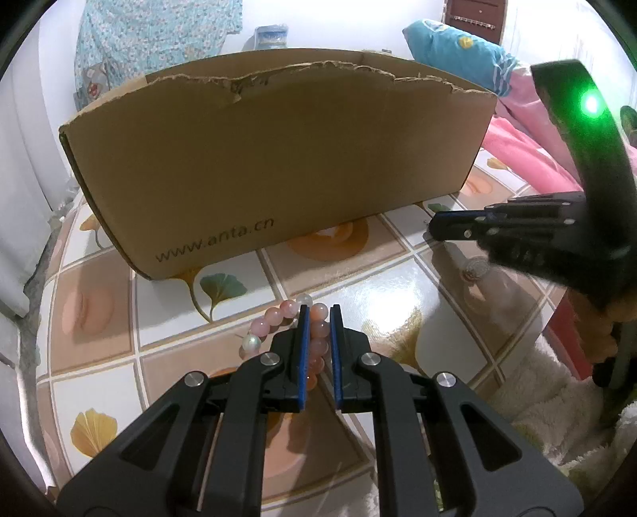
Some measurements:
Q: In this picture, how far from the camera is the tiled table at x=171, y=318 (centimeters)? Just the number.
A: 11.9
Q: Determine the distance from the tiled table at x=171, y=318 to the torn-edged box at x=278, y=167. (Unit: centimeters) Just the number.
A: 10.3
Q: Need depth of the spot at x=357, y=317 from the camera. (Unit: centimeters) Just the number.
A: 13.1
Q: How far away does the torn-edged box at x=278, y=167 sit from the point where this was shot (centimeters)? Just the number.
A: 11.6
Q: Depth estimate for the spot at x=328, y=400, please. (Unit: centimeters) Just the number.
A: 10.2
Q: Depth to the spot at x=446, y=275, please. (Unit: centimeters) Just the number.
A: 15.4
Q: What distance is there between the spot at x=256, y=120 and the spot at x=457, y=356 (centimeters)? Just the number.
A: 16.1
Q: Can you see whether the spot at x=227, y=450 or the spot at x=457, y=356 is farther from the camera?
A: spot at x=457, y=356
